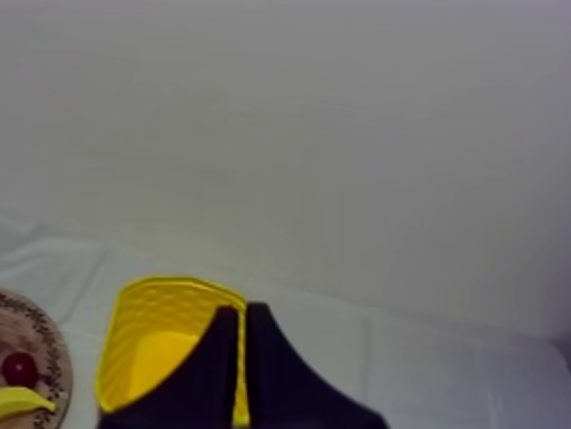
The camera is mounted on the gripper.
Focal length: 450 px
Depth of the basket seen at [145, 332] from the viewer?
0.570 metres.
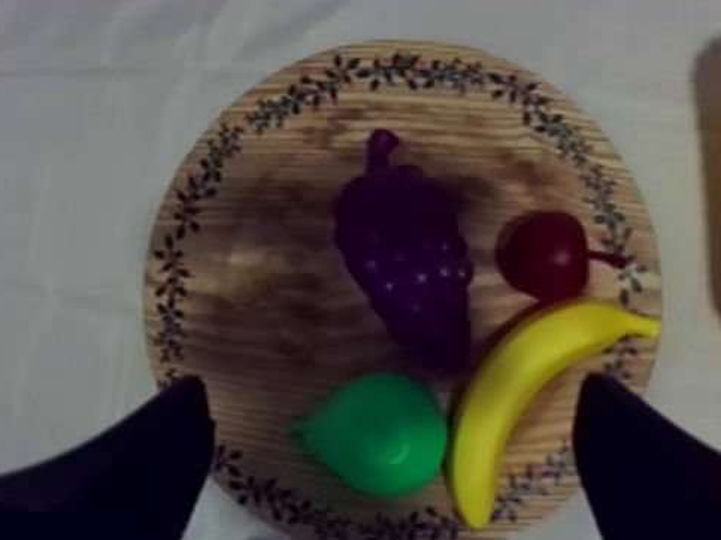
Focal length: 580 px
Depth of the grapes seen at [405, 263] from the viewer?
0.282 metres.
